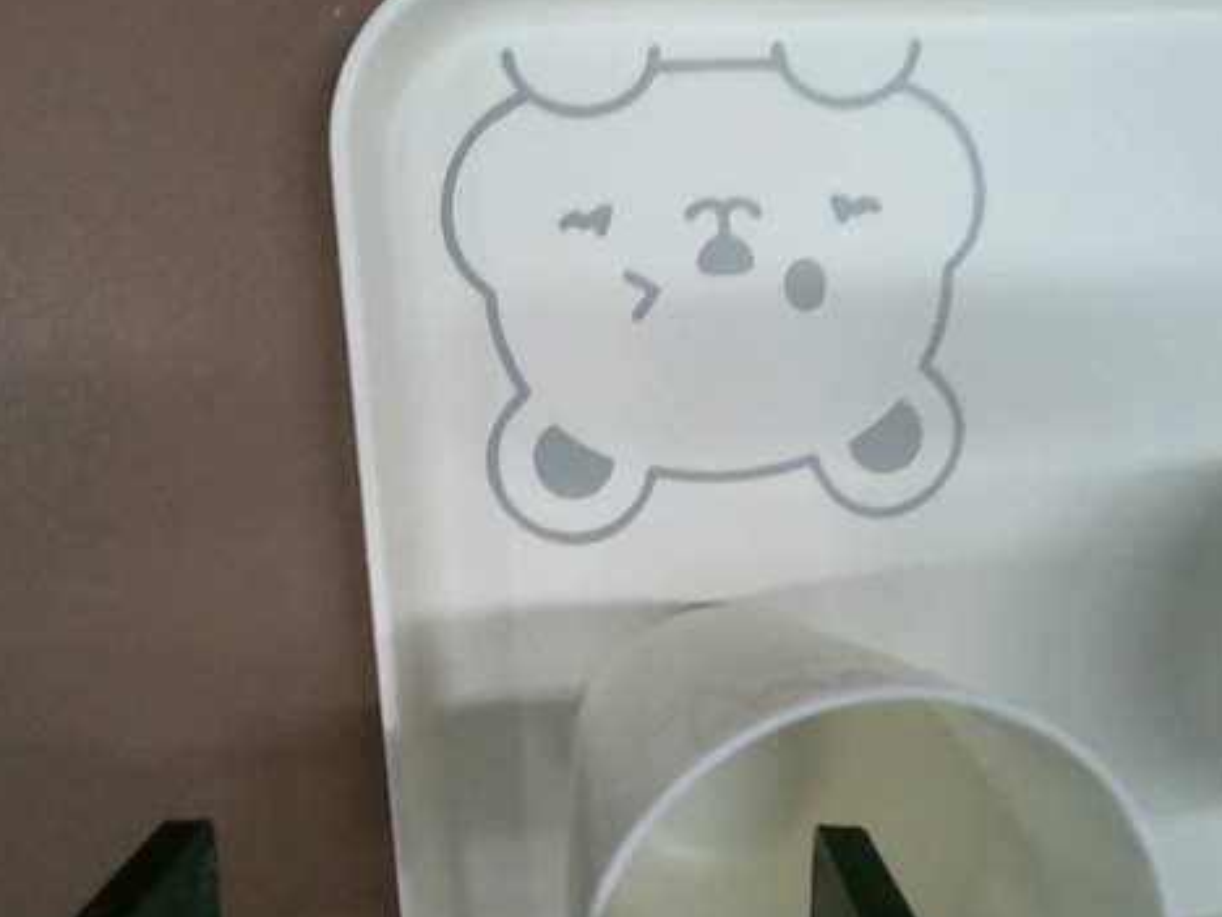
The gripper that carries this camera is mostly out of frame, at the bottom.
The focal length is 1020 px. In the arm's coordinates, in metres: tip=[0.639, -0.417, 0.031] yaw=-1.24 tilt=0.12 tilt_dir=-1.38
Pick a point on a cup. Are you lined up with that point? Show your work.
Cup: pixel (740, 732)
Spot straight below the gripper: (503, 797)
Error right in the picture ≈ 0.028 m
Error up in the picture ≈ 0.034 m
Picture right, in the arm's axes = (cos(yaw), sin(yaw)) = (cos(-1.24), sin(-1.24)) = (0.325, -0.946)
Picture up, in the arm's axes = (-sin(yaw), cos(yaw)) = (0.946, 0.325)
Move = error right × picture right + error up × picture up = 0.028 × (0.325, -0.946) + 0.034 × (0.946, 0.325) = (0.041, -0.015) m
New position = tip + move = (0.639, -0.417) + (0.041, -0.015) = (0.680, -0.432) m
Distance to move = √(0.041² + (-0.015)²) = 0.044 m
Lined up (within 0.02 m)? 0.044 ≥ 0.02, so no
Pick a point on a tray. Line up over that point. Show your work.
Tray: pixel (925, 301)
Spot straight below the gripper: (503, 797)
Error right in the picture ≈ 0.084 m
Error up in the picture ≈ 0.095 m
Picture right, in the arm's axes = (cos(yaw), sin(yaw)) = (cos(-1.24), sin(-1.24)) = (0.325, -0.946)
Picture up, in the arm's axes = (-sin(yaw), cos(yaw)) = (0.946, 0.325)
Move = error right × picture right + error up × picture up = 0.084 × (0.325, -0.946) + 0.095 × (0.946, 0.325) = (0.117, -0.049) m
New position = tip + move = (0.639, -0.417) + (0.117, -0.049) = (0.756, -0.466) m
Distance to move = √(0.117² + (-0.049)²) = 0.127 m
Already lined up (within 0.02 m)? 0.127 ≥ 0.02, so no
